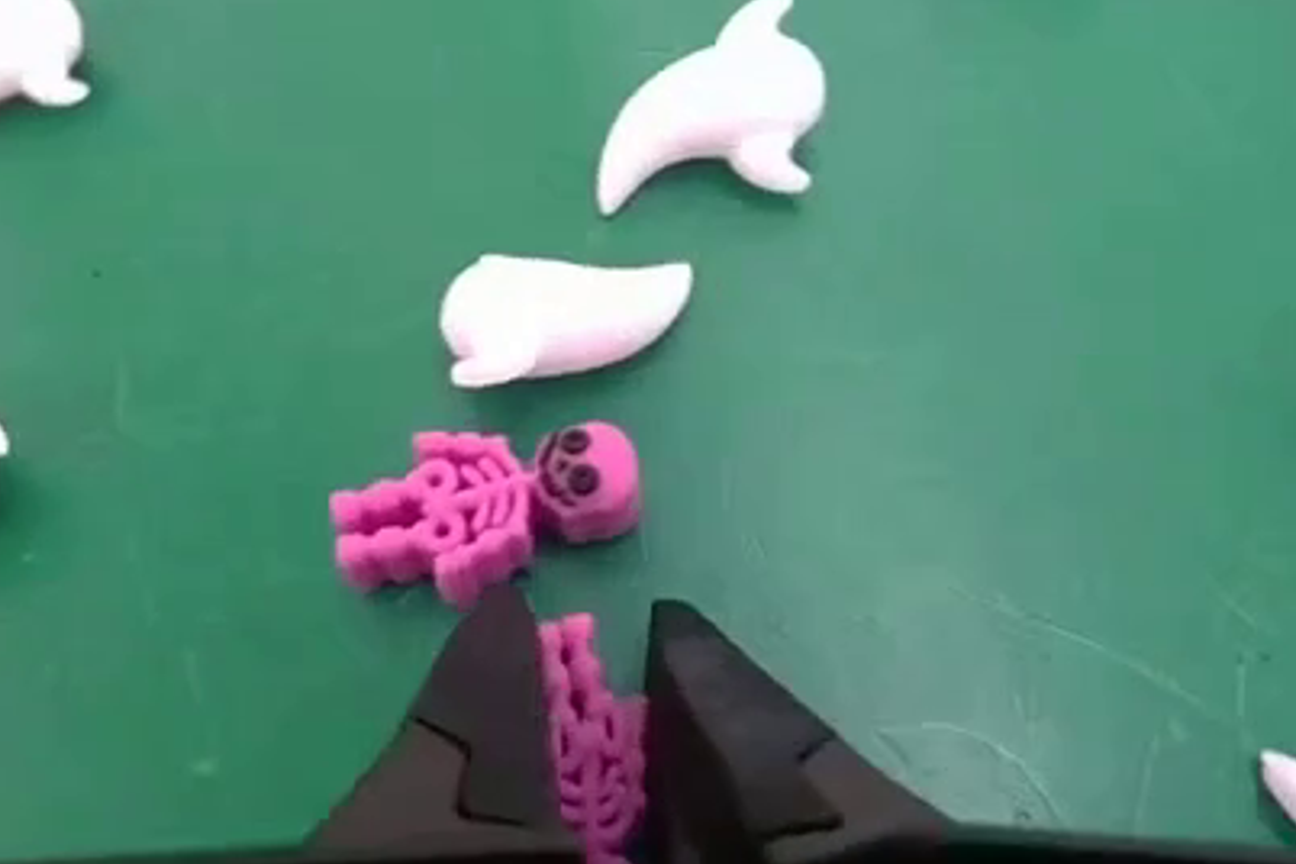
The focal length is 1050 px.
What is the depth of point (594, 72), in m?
0.138
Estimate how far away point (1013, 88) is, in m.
0.125
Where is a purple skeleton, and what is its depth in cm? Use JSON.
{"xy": [578, 736], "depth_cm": 10.0}
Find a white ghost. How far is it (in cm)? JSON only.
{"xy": [559, 311], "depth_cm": 11.7}
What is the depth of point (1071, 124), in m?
0.121
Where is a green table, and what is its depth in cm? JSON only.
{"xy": [1001, 472], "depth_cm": 10.6}
